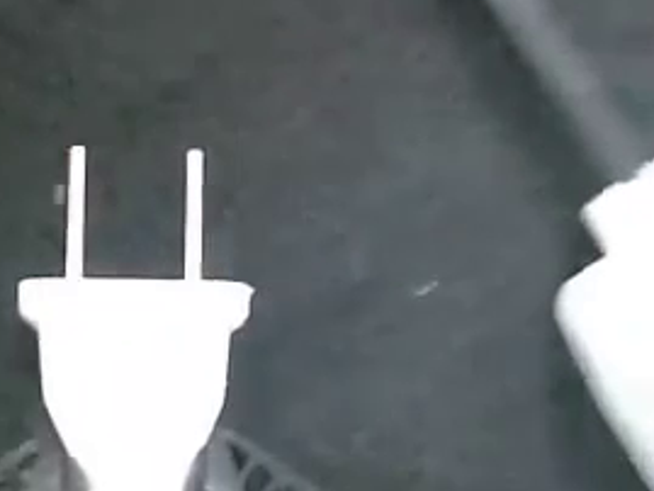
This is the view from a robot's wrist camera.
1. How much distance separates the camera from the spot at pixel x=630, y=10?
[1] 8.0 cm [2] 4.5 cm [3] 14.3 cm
[3]
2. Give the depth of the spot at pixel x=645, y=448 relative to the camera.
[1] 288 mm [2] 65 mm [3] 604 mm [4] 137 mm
[4]
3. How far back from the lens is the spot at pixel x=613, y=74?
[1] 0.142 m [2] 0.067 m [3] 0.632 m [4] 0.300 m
[1]
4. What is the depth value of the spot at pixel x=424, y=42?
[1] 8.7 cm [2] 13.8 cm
[2]
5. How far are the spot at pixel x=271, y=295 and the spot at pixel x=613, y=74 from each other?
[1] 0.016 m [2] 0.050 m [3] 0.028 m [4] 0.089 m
[2]
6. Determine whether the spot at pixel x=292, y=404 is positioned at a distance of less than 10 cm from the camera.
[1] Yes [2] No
[2]
